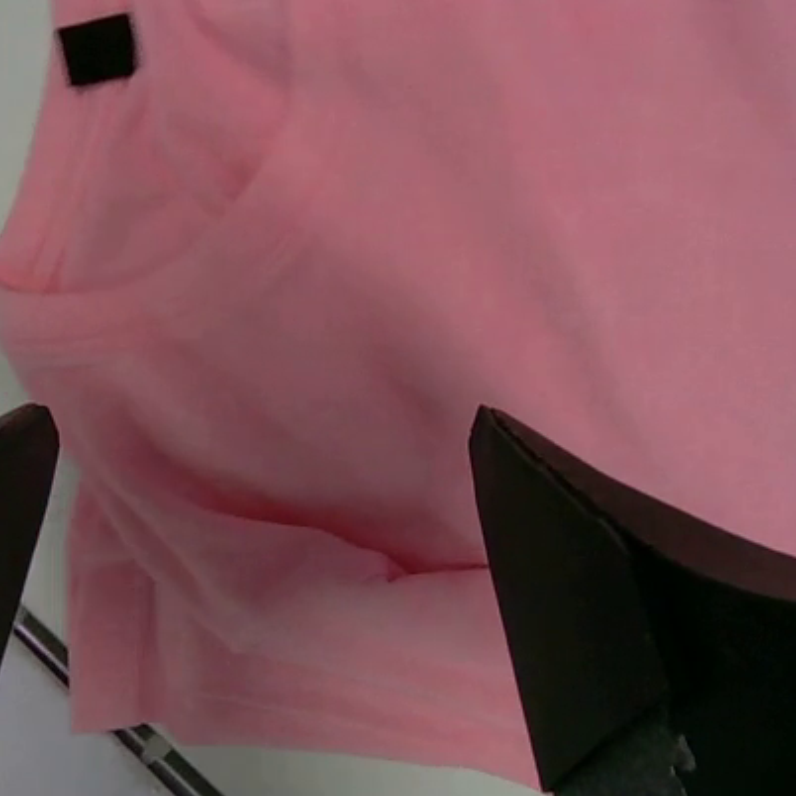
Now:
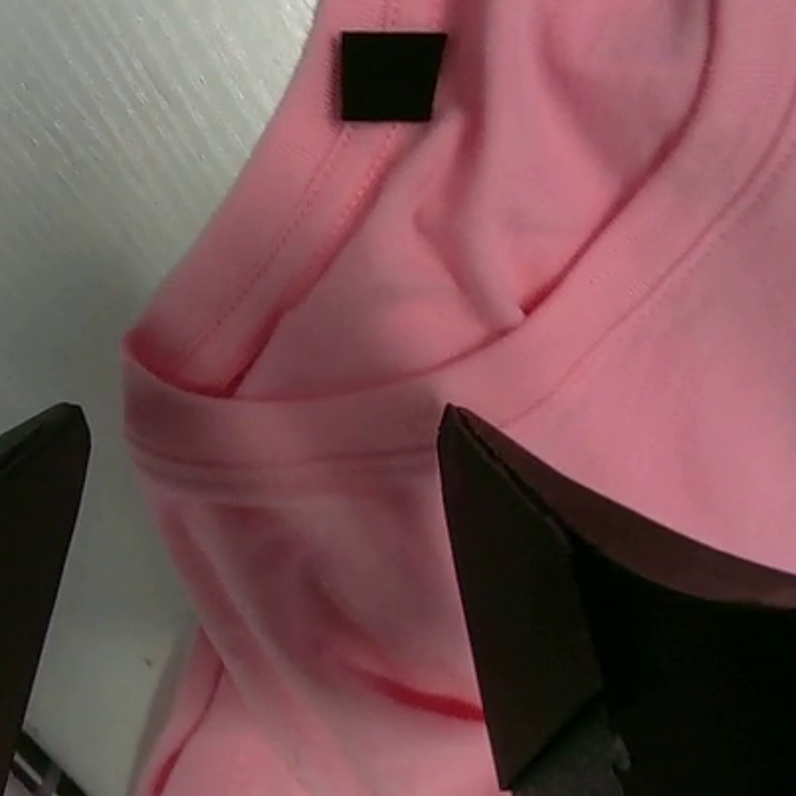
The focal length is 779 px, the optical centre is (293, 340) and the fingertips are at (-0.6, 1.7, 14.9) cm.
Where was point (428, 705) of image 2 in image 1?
[229, 511]
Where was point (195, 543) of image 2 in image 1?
[54, 405]
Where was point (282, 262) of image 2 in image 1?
[71, 193]
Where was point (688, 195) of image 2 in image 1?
[310, 85]
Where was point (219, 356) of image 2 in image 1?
[47, 266]
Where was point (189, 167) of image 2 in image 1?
out of view
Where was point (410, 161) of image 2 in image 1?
[131, 105]
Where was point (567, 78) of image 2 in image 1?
[210, 24]
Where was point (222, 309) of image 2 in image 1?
[43, 234]
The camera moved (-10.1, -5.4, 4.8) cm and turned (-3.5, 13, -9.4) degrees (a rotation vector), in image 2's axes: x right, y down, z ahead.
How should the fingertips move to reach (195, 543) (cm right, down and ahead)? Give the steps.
Same point in image 1: (54, 405)
Lens distortion: small
Corrected for the turn = (54, 405) rotated by (3.5, -13, 9.4) degrees = (-161, 302)
Parallax in x = -161 - 195 = -356 px
Pixels from centre = -161 - 293 = -454 px
Depth = (focal length * move right - pixels from centre * move ahead) / parallax = (779 * (-10.1) - (-454) * 4.8) / (-356) = (-7867.9 - (-2179.2)) / (-356) = -5688.7 / (-356) = 16.0 cm
Right of the camera = (x - centre x) * depth / focal length = (195 - 293) * 16.0 / 779 = -2.0 cm
Down from the camera = (y - centre y) * depth / focal length = (543 - 340) * 16.0 / 779 = 4.2 cm
From the fingertips = (right, down, depth) - fingertips = (-2.0, 4.2, 16.0) - (-0.6, 1.7, 14.9) = (-1.4, 2.5, 1.1) cm
Would the fingertips close on that exact spot? no
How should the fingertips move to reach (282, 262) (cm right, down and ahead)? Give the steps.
Same point in image 1: (71, 193)
Lens distortion: small
Corrected for the turn = (71, 193) rotated by (3.5, -13, 9.4) degrees = (-106, 73)
Parallax in x = -106 - 282 = -388 px
Pixels from centre = -106 - 293 = -399 px
Depth = (focal length * move right - pixels from centre * move ahead) / parallax = (779 * (-10.1) - (-399) * 4.8) / (-388) = (-7867.9 - (-1915.2)) / (-388) = -5952.7 / (-388) = 15.3 cm
Right of the camera = (x - centre x) * depth / focal length = (282 - 293) * 15.3 / 779 = -0.2 cm
Down from the camera = (y - centre y) * depth / focal length = (262 - 340) * 15.3 / 779 = -1.5 cm
From the fingertips = (right, down, depth) - fingertips = (-0.2, -1.5, 15.3) - (-0.6, 1.7, 14.9) = (0.4, -3.2, 0.4) cm
Would the fingertips close on that exact spot? no
